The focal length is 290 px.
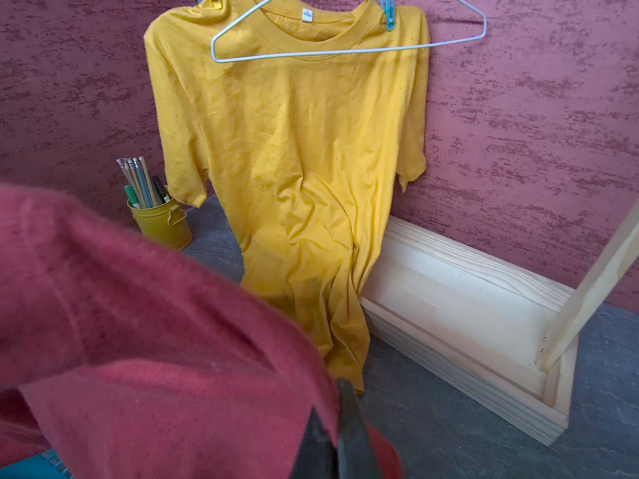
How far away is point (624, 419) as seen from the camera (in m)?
0.373

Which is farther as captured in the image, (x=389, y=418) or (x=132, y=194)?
(x=132, y=194)

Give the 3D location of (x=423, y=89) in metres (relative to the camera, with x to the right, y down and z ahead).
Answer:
(0.177, -0.239, 0.485)

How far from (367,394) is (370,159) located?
1.148ft

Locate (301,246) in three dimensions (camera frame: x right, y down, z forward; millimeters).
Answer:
(-33, 12, 560)

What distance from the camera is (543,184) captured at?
47.2 cm

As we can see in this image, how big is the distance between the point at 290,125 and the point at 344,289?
26.0 cm

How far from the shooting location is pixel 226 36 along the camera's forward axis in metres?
0.383

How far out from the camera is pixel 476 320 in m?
0.490

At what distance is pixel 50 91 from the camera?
0.564 metres

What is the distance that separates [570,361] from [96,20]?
3.192 ft

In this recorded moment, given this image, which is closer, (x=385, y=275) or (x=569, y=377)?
(x=569, y=377)

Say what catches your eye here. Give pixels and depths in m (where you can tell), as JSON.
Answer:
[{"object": "dark red t-shirt", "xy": [101, 340]}, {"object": "mustard yellow t-shirt", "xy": [294, 160], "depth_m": 0.497}, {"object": "light blue clothespin", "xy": [387, 3], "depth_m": 0.404}]

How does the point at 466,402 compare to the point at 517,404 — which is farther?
the point at 466,402

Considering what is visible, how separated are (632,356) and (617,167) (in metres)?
0.275

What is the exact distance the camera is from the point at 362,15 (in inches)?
15.94

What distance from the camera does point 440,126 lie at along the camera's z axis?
1.736 feet

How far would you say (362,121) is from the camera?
1.618 ft
